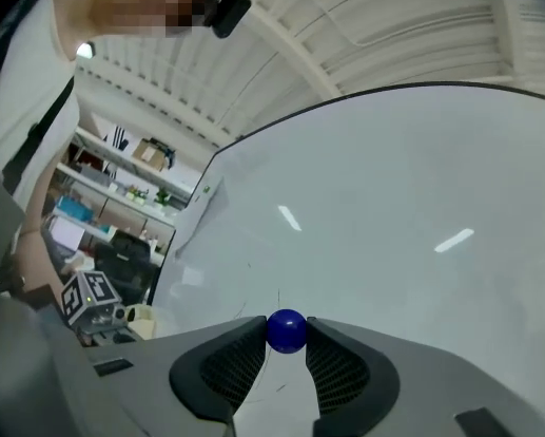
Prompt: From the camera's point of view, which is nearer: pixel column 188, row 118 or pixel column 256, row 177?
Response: Pixel column 256, row 177.

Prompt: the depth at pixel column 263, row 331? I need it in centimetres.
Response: 9.0 cm.

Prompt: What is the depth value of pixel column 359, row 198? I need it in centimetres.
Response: 20.0 cm.

